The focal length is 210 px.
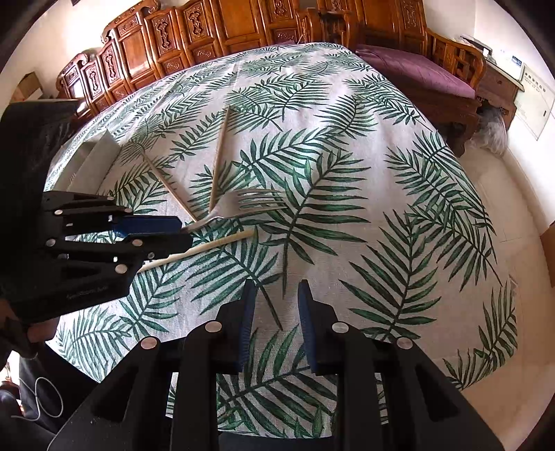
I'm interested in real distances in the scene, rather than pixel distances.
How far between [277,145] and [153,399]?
0.234 meters

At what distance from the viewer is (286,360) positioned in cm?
12.2

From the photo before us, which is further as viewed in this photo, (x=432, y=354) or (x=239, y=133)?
(x=239, y=133)

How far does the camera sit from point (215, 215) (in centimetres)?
17.2

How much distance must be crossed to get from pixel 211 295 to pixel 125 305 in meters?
0.096

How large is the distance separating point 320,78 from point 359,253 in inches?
13.18

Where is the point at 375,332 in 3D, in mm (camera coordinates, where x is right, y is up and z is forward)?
(66, -66, 122)

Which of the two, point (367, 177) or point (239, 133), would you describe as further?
point (239, 133)

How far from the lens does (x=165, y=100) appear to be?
37.9 centimetres

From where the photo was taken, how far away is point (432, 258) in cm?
13.8

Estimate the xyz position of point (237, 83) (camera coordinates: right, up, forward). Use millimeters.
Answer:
(-77, 294, 337)

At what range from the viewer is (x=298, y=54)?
40.7 centimetres

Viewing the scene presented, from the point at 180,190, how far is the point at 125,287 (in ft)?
0.478

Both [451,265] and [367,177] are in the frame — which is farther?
[367,177]

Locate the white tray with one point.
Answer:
[93,163]

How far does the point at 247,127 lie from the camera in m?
0.247

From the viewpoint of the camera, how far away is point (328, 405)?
10.2 cm

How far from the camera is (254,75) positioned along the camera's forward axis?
34.7cm
